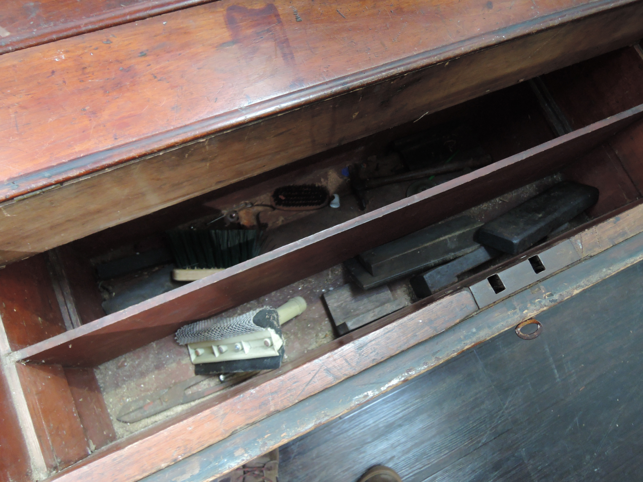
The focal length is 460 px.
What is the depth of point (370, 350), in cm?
46.2
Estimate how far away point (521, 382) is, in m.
0.69
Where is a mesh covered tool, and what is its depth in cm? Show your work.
Position in the image: (239, 340)
Edge pixels: (189, 353), (305, 308)
Apparent size = √((305 - 189)² + (353 - 308)²) = 124 px
Real size ≈ 16.1 cm
Depth = focal length × real size / apparent size = 460 × 16.1 / 124 = 59.7 cm
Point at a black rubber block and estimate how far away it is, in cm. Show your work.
Position in the image: (537, 217)
Edge pixels: (484, 244), (595, 188)
Apparent size = √((595 - 484)² + (244 - 188)²) = 124 px
Real size ≈ 19.1 cm
Depth = focal length × real size / apparent size = 460 × 19.1 / 124 = 70.9 cm
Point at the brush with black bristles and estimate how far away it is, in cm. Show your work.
Position in the image: (210, 251)
Edge pixels: (174, 257), (260, 242)
Apparent size = √((260 - 174)² + (257 - 242)²) = 87 px
Real size ≈ 13.5 cm
Depth = focal length × real size / apparent size = 460 × 13.5 / 87 = 71.4 cm
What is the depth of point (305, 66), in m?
0.47
